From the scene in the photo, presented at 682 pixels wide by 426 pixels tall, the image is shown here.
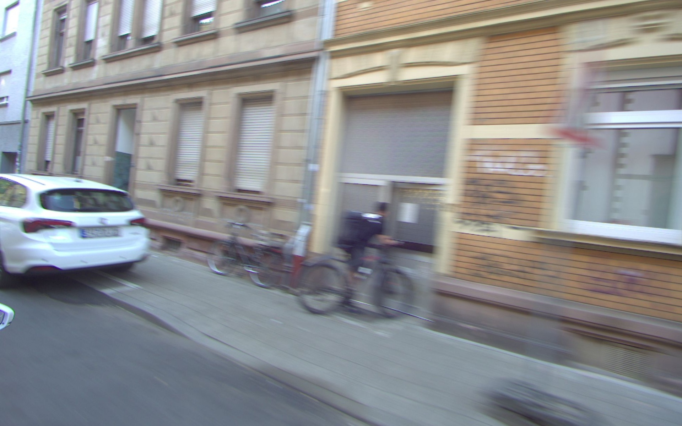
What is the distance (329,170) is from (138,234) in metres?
3.21

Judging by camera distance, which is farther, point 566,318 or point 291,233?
point 291,233

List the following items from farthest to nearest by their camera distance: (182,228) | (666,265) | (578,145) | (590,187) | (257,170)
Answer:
(182,228) → (257,170) → (590,187) → (666,265) → (578,145)

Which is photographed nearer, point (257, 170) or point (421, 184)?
point (421, 184)

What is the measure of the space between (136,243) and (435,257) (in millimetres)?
4598

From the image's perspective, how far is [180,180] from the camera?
853 centimetres

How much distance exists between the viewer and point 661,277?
149 inches

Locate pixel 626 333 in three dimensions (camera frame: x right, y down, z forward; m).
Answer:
(3.12, 1.17, 3.85)

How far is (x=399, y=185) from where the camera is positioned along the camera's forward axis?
226 inches

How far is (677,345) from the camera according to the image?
3668 millimetres

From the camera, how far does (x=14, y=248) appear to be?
14.6ft

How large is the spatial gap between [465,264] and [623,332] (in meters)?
1.81

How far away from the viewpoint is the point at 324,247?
20.3 feet

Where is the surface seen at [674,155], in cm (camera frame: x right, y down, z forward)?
(394, -77, 417)

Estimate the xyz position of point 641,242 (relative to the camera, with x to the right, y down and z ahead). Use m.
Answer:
(3.23, 0.21, 3.78)

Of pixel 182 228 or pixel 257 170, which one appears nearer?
pixel 257 170

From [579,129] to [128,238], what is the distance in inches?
226

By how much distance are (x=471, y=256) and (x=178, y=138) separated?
23.7ft

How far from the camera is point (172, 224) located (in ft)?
26.3

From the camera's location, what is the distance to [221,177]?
24.4 ft

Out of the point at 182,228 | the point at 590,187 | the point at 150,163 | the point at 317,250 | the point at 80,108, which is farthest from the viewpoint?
the point at 80,108

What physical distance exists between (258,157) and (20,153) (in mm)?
11770

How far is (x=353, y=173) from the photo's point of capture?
20.0ft
